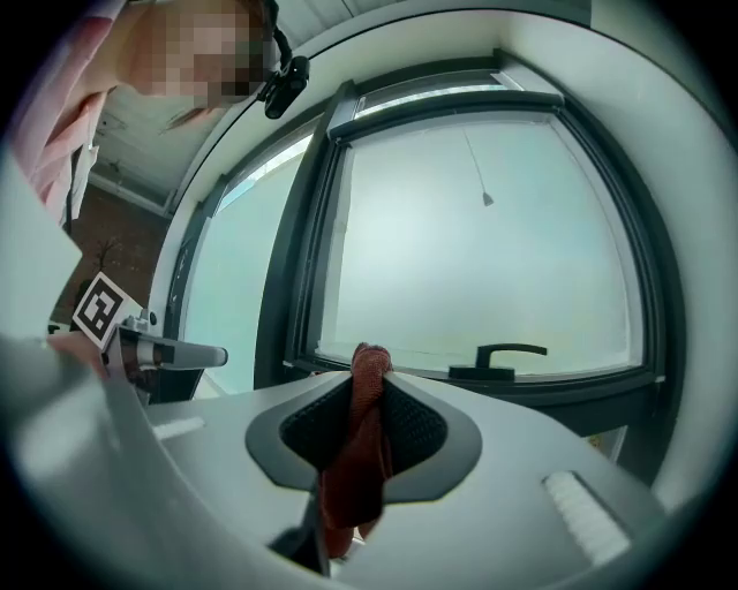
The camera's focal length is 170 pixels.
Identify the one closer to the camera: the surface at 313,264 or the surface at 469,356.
The surface at 469,356.
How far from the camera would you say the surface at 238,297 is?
0.751 m.
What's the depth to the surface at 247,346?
0.647 m.
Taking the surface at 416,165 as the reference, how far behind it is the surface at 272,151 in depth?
0.617 m.
